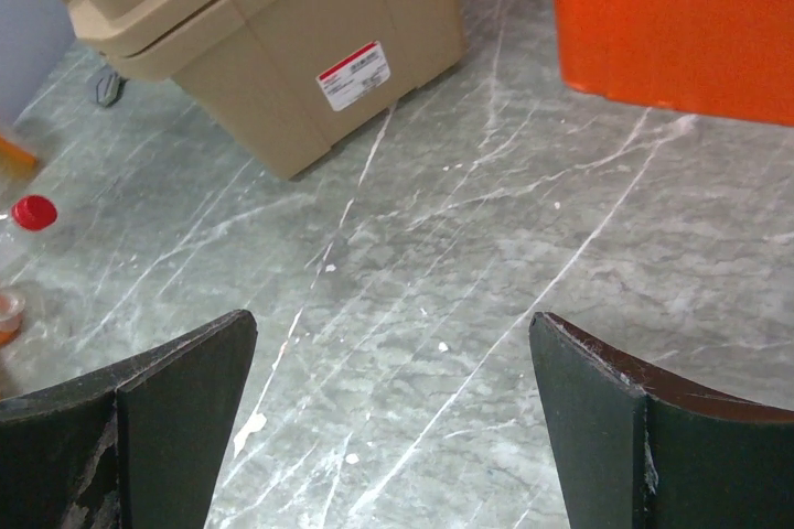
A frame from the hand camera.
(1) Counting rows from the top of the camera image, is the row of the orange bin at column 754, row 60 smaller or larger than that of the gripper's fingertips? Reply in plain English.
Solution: The row number is smaller for the orange bin at column 754, row 60.
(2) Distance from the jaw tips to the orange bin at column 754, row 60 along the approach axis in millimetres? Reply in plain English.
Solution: The approach depth from the fingertips to the orange bin at column 754, row 60 is about 198 mm.
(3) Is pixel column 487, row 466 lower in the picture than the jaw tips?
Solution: Yes.
